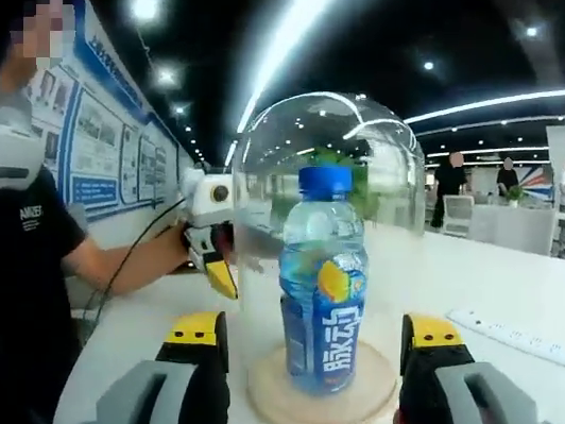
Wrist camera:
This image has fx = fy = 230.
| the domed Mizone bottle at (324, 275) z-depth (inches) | 6 |
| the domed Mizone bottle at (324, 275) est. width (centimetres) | 6 |
